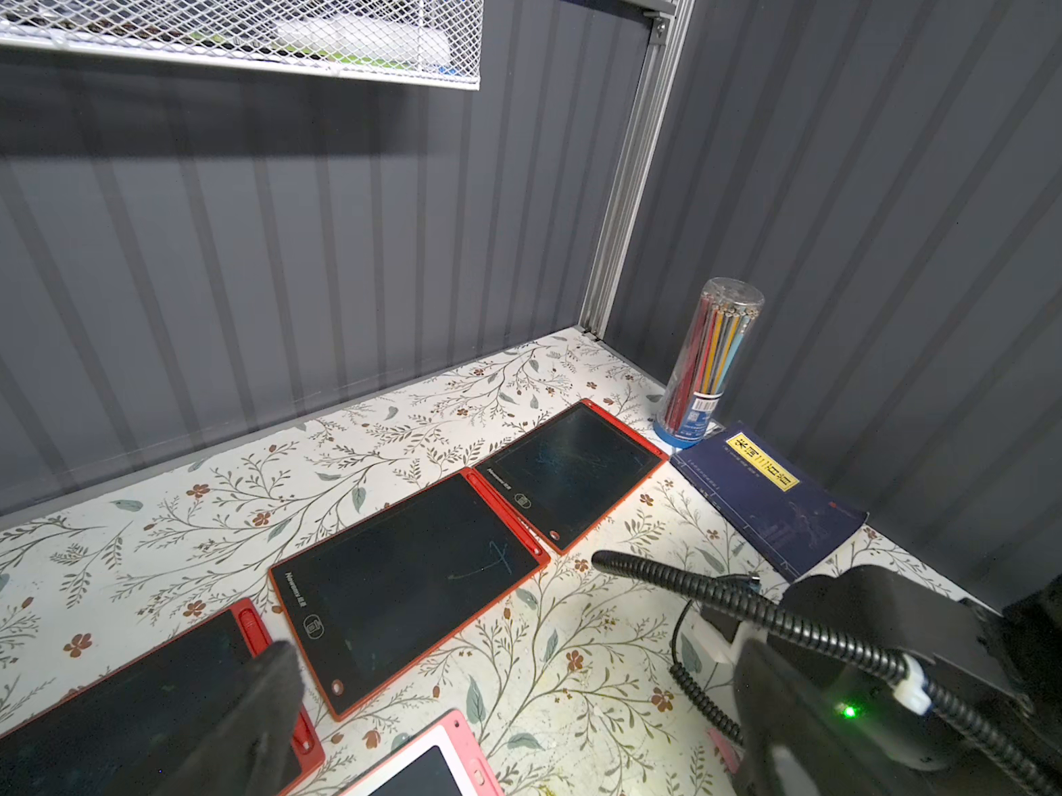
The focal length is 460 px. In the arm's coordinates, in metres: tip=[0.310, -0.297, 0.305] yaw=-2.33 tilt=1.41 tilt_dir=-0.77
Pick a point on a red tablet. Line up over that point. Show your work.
Red tablet: at (395, 581)
Going straight down, the gripper lands: below the image
Gap right in the image ~ -0.074 m
Gap up in the image ~ 0.196 m
Image right, in the arm's axes = (cos(yaw), sin(yaw)) = (cos(-2.33), sin(-2.33)) = (-0.688, -0.725)
Image up, in the arm's axes = (-sin(yaw), cos(yaw)) = (0.725, -0.688)
Move = gap right * image right + gap up * image up = -0.074 * (-0.688, -0.725) + 0.196 * (0.725, -0.688) = (0.193, -0.081) m
Goal = tip + move = (0.310, -0.297) + (0.193, -0.081) = (0.503, -0.378) m
Distance to move = sqrt(0.193**2 + (-0.081)**2) = 0.209 m
Lined up already (within 0.02 m)? 0.209 >= 0.02, so no
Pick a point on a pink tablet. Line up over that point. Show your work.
Pink tablet: at (435, 775)
Going straight down, the gripper lands: below the image
Gap right in the image ~ -0.019 m
Gap up in the image ~ 0.065 m
Image right, in the arm's axes = (cos(yaw), sin(yaw)) = (cos(-2.33), sin(-2.33)) = (-0.688, -0.725)
Image up, in the arm's axes = (-sin(yaw), cos(yaw)) = (0.725, -0.688)
Move = gap right * image right + gap up * image up = -0.019 * (-0.688, -0.725) + 0.065 * (0.725, -0.688) = (0.060, -0.031) m
Goal = tip + move = (0.310, -0.297) + (0.060, -0.031) = (0.370, -0.328) m
Distance to move = sqrt(0.060**2 + (-0.031)**2) = 0.068 m
Lined up already (within 0.02 m)? 0.068 >= 0.02, so no
